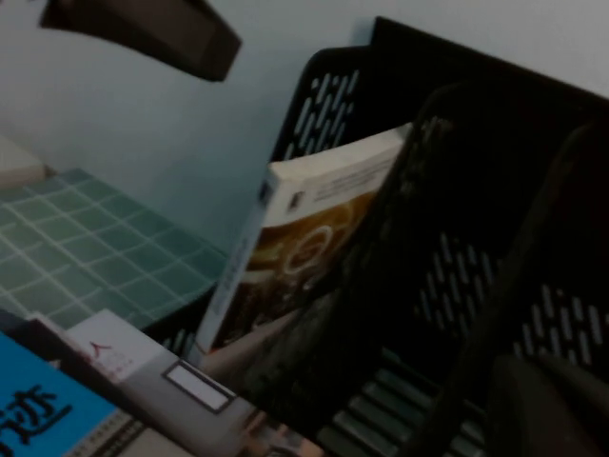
[INFO] the holder located at (457,190) observed depth (m): 0.47
[INFO] lens-to-point at (555,22) distance (m): 0.42
[INFO] estimated 3D distance, the point at (225,191) to the holder located at (457,190) (m): 0.27
[INFO] the point at (335,189) to the point at (555,22) dist (m): 0.23
[INFO] the point at (202,104) or the point at (335,189) farther away: point at (202,104)
[INFO] distant one of the point at (306,198), the point at (602,45): point at (602,45)
